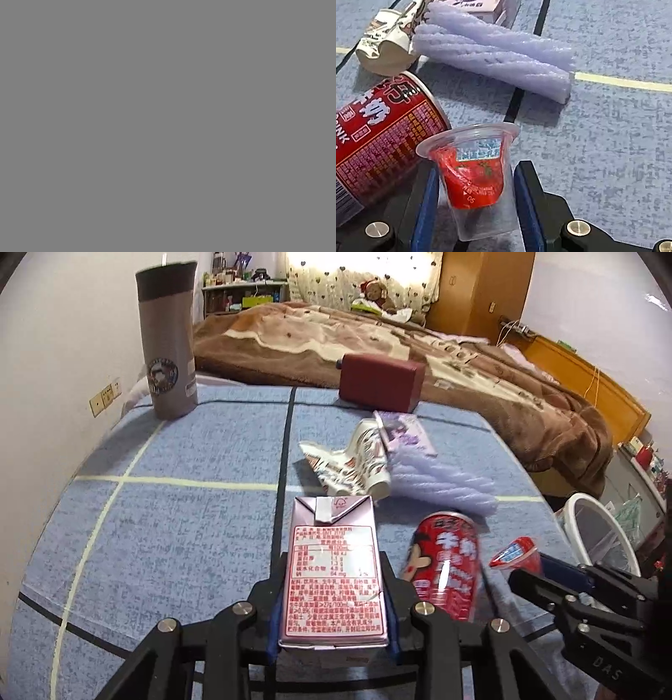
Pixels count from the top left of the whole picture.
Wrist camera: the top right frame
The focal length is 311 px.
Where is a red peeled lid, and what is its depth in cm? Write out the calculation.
Pixel: (477, 178)
Opposite edges: (443, 180), (503, 171)
Size in the image = √((503 - 443)² + (180 - 171)²) = 61 px
Real size ≈ 2.2 cm
Distance from the camera = focal length × real size / size in the image = 311 × 2.2 / 61 = 11.2 cm
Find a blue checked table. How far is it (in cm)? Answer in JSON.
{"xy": [630, 138], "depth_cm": 15.7}
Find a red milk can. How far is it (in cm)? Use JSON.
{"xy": [369, 153], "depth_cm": 13.3}
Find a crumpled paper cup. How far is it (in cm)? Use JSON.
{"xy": [392, 40], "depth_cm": 20.3}
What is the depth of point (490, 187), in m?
0.106
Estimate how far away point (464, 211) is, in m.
0.107
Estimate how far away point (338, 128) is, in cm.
13.6
